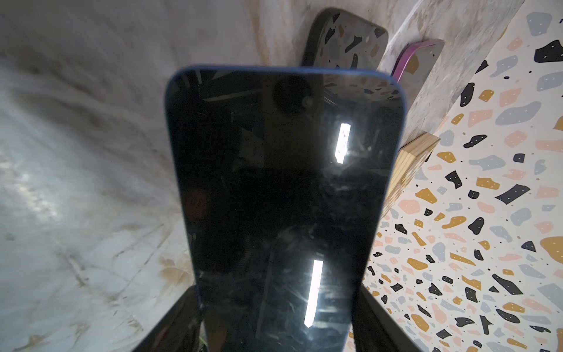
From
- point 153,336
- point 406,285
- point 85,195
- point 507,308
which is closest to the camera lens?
point 153,336

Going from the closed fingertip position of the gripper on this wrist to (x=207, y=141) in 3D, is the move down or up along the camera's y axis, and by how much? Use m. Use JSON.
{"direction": "up", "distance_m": 0.062}

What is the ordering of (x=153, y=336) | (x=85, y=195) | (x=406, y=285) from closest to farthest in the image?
(x=153, y=336)
(x=85, y=195)
(x=406, y=285)

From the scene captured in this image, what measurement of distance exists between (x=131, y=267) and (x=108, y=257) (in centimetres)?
1.9

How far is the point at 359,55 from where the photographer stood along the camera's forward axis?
0.416 ft

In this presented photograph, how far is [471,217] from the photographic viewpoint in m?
0.521

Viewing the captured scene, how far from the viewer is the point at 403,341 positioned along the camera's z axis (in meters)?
0.063

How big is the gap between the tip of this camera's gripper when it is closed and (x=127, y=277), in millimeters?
102

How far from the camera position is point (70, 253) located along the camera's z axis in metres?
0.094

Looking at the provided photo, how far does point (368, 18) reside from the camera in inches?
4.99

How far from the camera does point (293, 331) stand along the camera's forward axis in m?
0.089

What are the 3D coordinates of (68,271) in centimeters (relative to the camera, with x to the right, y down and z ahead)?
(-10.6, 4.2, 9.9)

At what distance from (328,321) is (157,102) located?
0.371 feet

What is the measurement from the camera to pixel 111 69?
0.066m

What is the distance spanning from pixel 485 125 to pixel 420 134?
0.611 ft

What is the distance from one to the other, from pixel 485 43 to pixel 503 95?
0.562 feet

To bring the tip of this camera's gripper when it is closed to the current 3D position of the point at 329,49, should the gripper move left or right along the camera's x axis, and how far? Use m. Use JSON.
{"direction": "right", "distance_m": 0.029}

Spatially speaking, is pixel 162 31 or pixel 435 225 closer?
pixel 162 31

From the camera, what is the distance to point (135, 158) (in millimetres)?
87

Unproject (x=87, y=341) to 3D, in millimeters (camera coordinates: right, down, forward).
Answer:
(-134, 104, 138)

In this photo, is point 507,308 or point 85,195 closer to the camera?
point 85,195

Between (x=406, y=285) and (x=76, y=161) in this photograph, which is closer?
(x=76, y=161)

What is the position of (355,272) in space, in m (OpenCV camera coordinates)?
(0.030, 0.032, 0.076)

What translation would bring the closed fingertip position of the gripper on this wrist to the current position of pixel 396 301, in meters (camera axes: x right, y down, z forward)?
(0.485, 0.401, 0.711)

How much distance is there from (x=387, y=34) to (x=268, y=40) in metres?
0.089

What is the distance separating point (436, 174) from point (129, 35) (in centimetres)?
68.9

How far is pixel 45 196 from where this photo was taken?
0.075m
